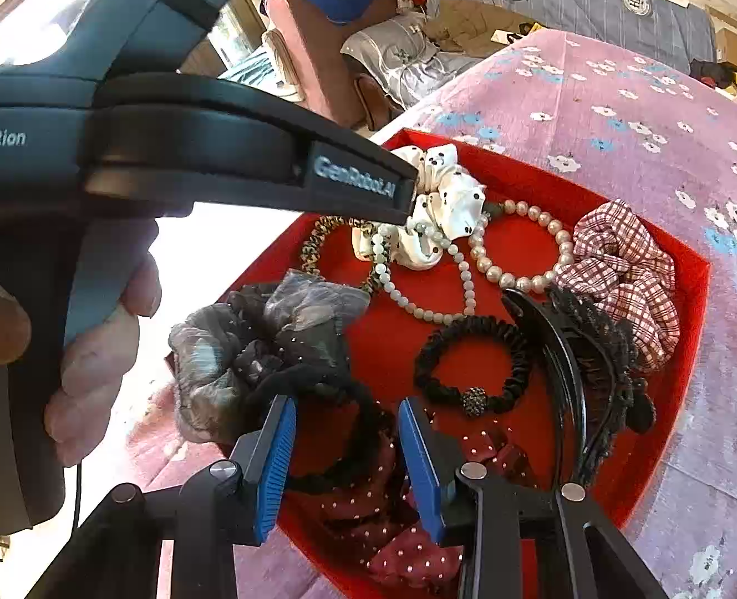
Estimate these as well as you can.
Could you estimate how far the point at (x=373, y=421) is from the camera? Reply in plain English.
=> It's 131 millimetres away.
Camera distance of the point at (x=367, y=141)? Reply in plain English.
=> I'd estimate 68 millimetres.
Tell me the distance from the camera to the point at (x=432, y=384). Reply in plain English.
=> Roughly 160 millimetres.
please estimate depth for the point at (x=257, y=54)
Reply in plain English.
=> 2312 millimetres.
